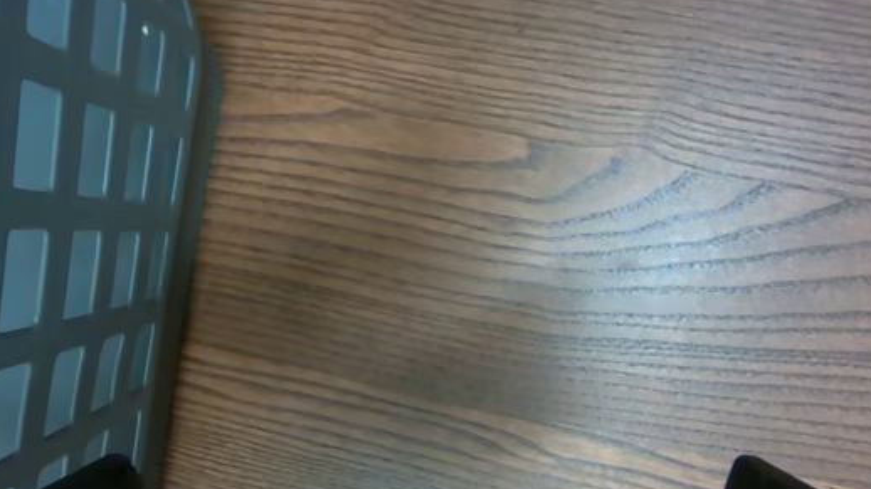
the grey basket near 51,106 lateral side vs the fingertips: left
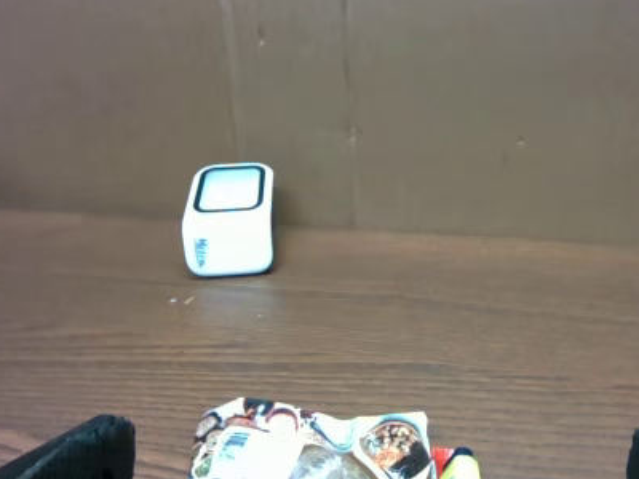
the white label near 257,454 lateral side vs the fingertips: left
